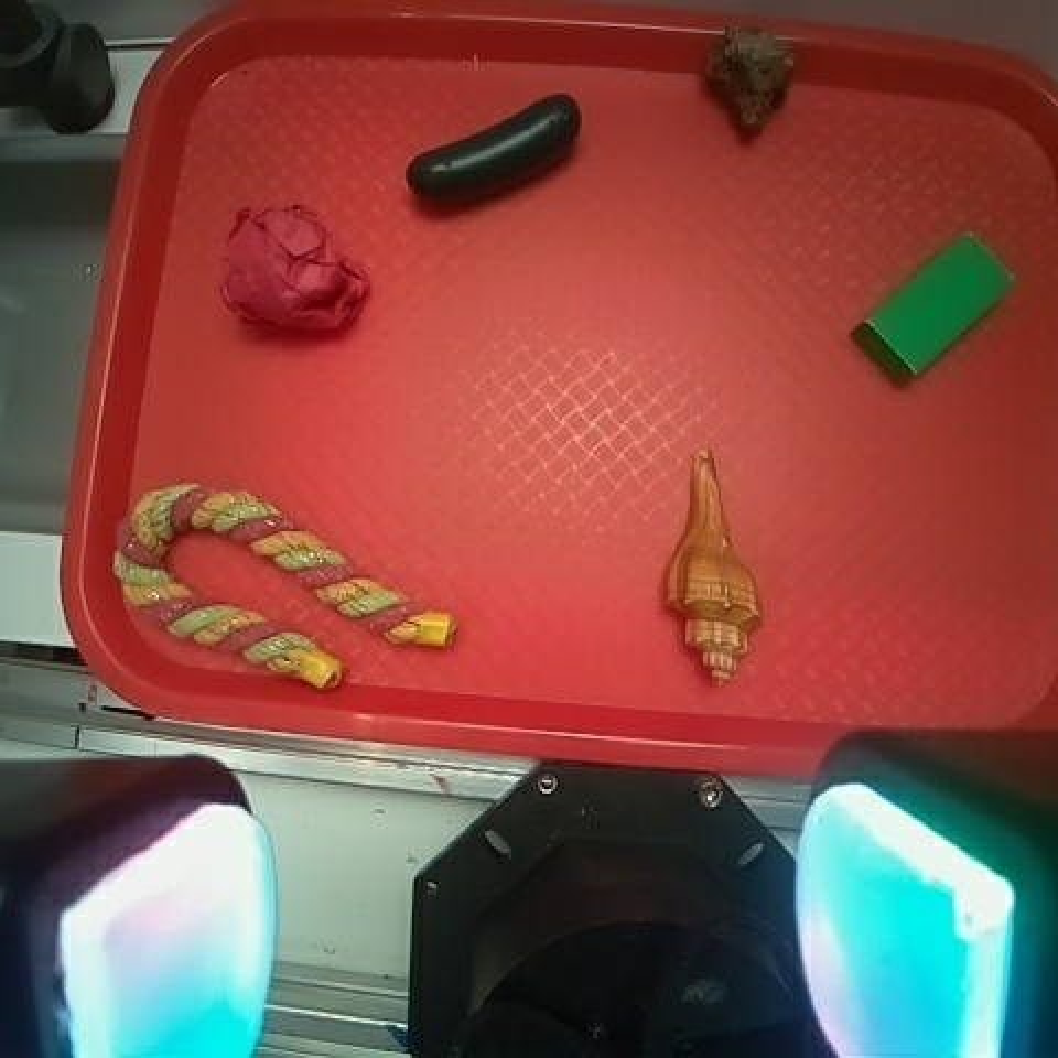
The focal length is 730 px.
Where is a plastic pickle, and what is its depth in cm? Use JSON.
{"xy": [494, 148], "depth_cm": 27.7}
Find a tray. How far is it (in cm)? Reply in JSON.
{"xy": [571, 640], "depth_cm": 27.9}
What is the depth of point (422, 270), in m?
0.295
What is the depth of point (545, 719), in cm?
27.0
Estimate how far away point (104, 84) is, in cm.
30.4
